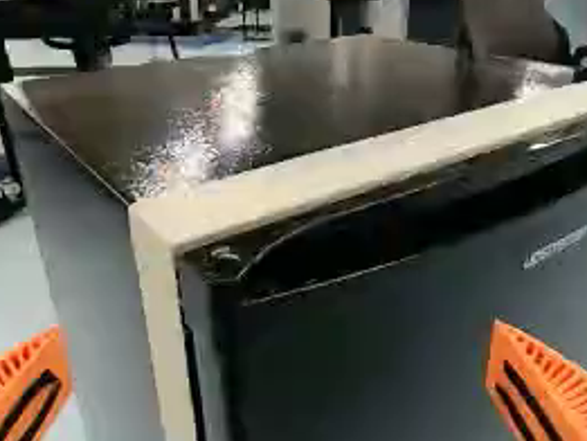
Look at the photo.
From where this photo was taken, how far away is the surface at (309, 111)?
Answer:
38.0 centimeters
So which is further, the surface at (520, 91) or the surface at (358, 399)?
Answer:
the surface at (520, 91)
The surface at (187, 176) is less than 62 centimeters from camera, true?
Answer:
yep
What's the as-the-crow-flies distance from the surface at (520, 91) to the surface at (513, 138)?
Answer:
12.0 centimeters
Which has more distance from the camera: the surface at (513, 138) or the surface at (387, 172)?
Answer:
the surface at (513, 138)
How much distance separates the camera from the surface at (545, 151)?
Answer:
32.8 centimeters
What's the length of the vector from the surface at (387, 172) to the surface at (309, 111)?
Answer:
12.3 centimeters
